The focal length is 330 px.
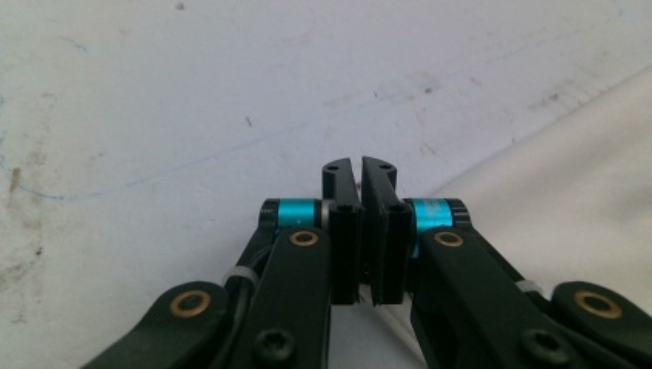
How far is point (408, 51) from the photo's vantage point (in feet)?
0.643

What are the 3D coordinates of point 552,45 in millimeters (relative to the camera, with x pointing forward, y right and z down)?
(221, 151, -93)

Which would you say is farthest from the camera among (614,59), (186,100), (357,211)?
(614,59)

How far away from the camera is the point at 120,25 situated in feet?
0.585

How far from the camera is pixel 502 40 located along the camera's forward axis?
0.707 feet

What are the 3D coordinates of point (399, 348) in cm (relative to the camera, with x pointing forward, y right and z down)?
(10.4, 2.3, 5.1)

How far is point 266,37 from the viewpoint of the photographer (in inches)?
7.37

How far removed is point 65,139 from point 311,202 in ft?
0.365

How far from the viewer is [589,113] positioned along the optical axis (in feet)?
0.601

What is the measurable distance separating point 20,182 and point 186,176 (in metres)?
0.057

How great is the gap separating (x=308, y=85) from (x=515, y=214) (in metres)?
0.112

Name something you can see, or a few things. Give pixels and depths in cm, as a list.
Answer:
- cloth [568, 162]: 15.9 cm

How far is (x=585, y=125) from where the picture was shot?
17.7cm

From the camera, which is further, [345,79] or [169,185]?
[345,79]

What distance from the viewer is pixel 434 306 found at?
71mm

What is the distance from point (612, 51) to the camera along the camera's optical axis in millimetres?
225

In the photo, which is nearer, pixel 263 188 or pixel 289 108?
pixel 263 188

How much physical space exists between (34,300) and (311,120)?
4.60 inches
